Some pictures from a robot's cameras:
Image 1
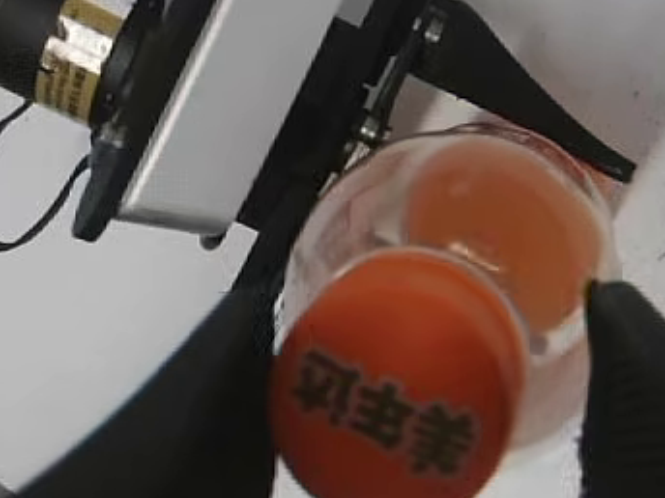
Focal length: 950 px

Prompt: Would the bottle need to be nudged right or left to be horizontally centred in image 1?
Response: left

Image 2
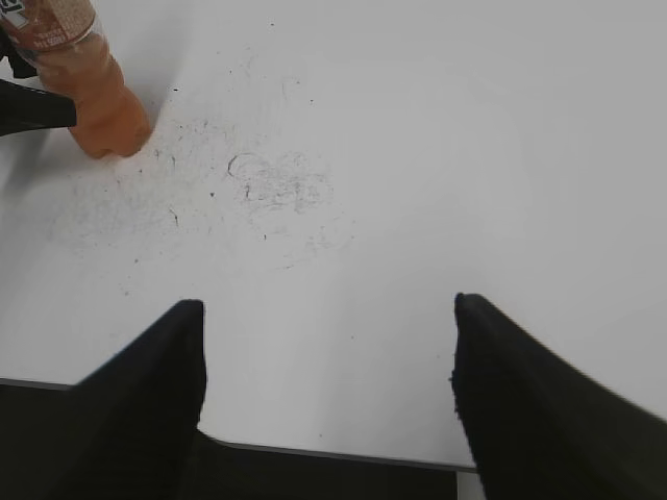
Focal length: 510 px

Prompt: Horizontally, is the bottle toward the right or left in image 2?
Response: left

